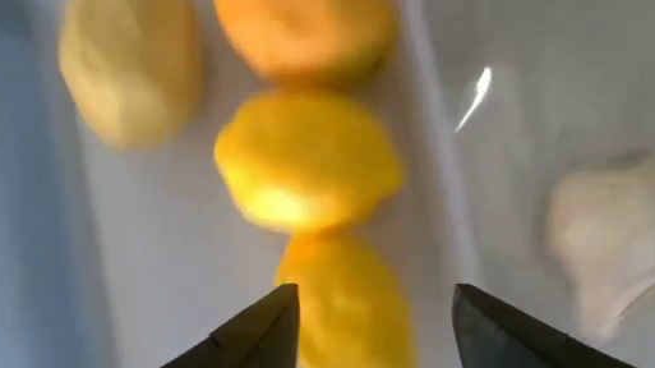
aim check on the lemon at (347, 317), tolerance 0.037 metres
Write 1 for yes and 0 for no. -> 1
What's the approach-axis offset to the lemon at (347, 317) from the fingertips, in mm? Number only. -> 21
